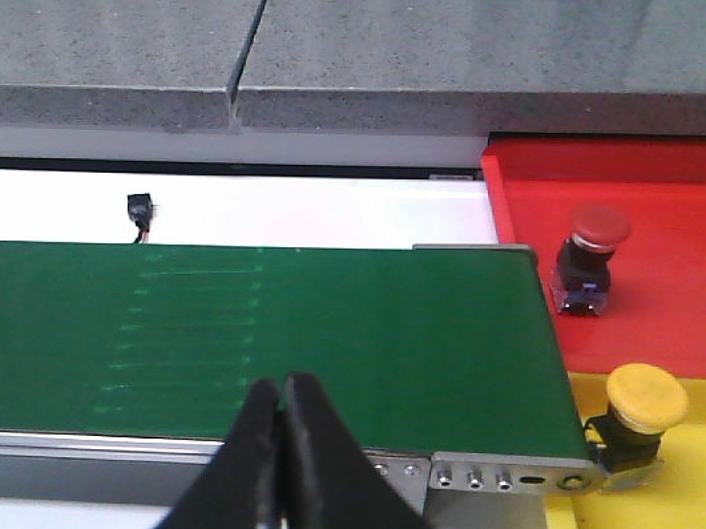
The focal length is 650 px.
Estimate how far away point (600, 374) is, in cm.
39.8
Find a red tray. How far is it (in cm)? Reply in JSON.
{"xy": [653, 323], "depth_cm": 46.1}
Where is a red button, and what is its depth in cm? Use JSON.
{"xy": [604, 225], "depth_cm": 42.7}
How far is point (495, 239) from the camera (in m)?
0.54
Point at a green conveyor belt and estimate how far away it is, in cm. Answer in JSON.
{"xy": [430, 344], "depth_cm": 37.2}
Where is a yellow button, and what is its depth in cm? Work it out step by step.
Pixel: (648, 398)
Endpoints: (630, 364), (665, 429)
Span in pixels = sqrt((665 - 630)**2 + (429 - 364)**2) = 74 px
Physical span ~ 3.6 cm
Depth = focal length * physical span / span in pixels = 650 * 3.6 / 74 = 31.6 cm
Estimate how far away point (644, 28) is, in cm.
59.2
